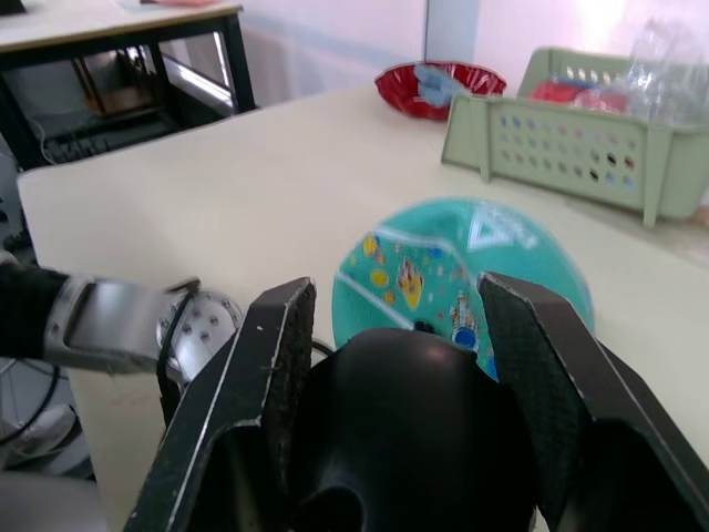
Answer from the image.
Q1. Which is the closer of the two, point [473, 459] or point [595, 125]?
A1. point [473, 459]

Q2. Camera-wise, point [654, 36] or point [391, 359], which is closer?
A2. point [391, 359]

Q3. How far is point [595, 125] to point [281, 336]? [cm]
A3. 51.1

